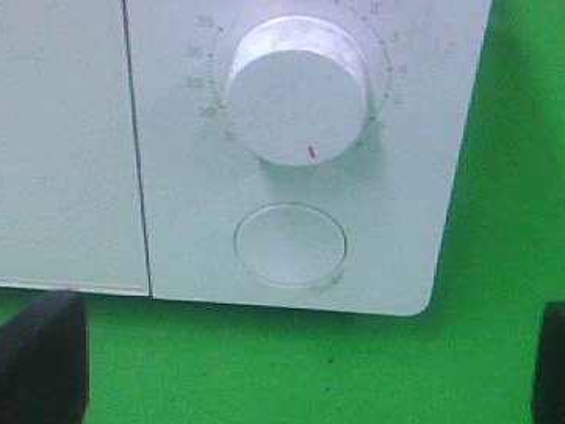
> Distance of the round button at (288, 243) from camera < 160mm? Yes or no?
no
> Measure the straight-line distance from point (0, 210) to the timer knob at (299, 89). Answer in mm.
Somewhere around 110mm.
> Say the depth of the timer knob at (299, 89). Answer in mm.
Around 191mm.
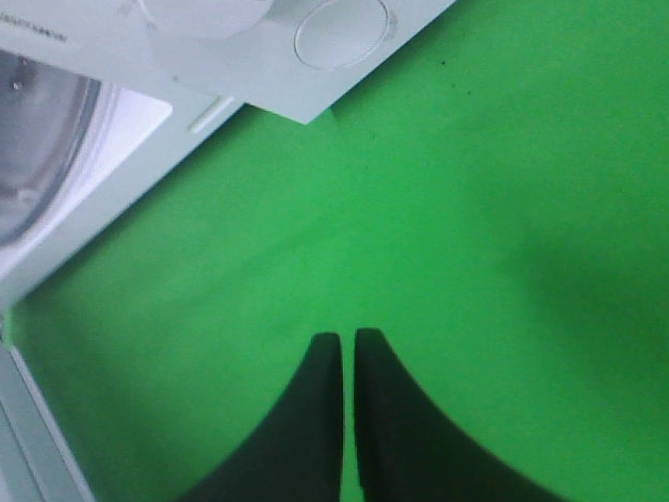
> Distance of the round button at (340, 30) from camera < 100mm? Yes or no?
no
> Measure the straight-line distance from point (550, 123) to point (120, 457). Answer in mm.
Somewhere around 288mm.
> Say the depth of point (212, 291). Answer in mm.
Around 280mm.
